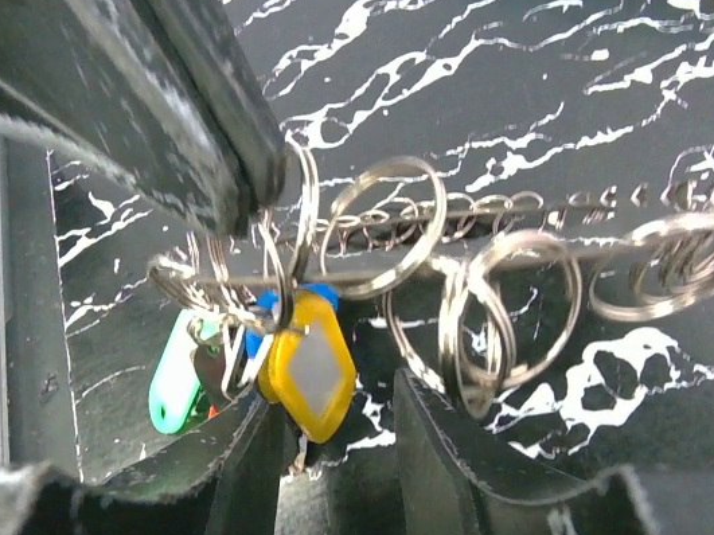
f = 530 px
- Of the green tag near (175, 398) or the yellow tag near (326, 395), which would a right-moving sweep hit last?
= the yellow tag
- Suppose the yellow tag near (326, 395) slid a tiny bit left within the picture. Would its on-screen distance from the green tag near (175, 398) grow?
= no
